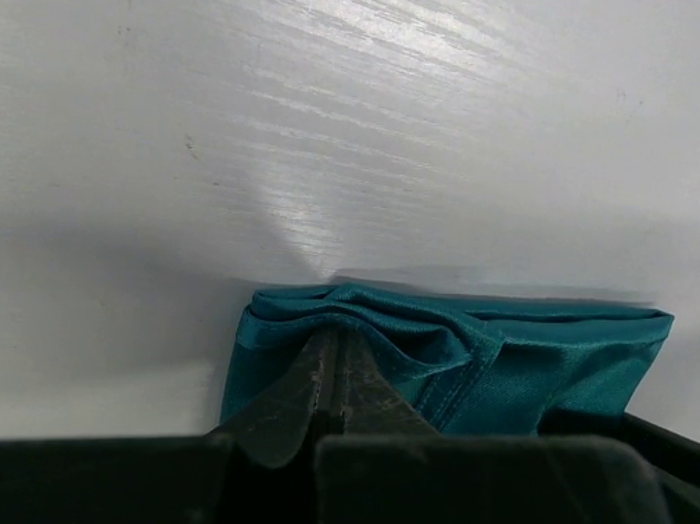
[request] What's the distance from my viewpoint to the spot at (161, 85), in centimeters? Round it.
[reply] 11 centimeters
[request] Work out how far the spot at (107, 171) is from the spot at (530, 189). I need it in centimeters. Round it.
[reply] 11 centimeters
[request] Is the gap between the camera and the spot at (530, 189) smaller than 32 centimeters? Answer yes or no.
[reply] Yes
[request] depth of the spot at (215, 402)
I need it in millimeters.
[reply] 151 millimeters
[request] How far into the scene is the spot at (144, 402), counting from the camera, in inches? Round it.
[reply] 6 inches
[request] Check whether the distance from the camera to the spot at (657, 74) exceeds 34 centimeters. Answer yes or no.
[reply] No
